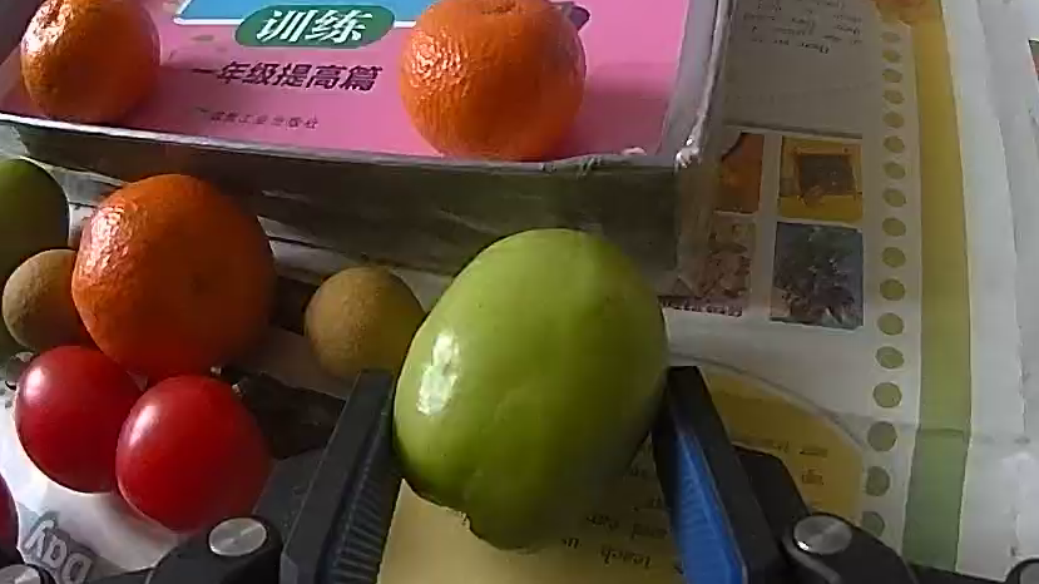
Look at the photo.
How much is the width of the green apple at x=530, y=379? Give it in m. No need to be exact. ~0.04 metres
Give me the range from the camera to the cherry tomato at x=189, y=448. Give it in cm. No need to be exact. ~12 centimetres
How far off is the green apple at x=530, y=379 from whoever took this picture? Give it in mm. ~100 millimetres
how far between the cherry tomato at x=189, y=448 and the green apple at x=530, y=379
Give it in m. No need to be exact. ~0.06 metres
